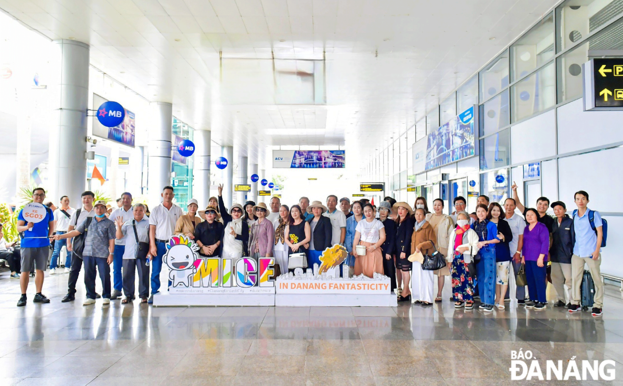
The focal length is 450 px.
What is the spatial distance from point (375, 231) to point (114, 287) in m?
4.30

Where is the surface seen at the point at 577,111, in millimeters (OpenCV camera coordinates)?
(4776, -1462, 8000)

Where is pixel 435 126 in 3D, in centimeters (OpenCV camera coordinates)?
(471, -252, 1697)

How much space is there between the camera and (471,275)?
654cm

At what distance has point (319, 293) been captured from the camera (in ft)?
21.7

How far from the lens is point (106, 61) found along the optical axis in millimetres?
11594

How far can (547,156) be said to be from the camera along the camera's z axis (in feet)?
29.4

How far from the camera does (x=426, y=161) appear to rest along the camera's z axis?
17.4 meters

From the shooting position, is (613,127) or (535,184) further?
(535,184)

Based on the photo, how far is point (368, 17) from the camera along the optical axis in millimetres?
8539

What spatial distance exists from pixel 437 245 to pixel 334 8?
4.61m

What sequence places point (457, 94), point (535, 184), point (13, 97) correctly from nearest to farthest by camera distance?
point (535, 184) < point (457, 94) < point (13, 97)

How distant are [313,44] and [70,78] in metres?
5.43

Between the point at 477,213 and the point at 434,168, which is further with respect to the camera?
the point at 434,168

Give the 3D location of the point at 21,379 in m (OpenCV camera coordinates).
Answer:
(-2.45, 1.58, 3.78)

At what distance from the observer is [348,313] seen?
6113 millimetres

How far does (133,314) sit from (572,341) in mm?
5405

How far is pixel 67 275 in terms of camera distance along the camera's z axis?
379 inches

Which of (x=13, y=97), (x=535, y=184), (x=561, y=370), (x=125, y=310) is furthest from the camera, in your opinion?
(x=13, y=97)

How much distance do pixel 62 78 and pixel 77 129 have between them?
112 cm

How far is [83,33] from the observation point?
31.6 ft

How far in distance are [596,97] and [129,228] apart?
6.62m
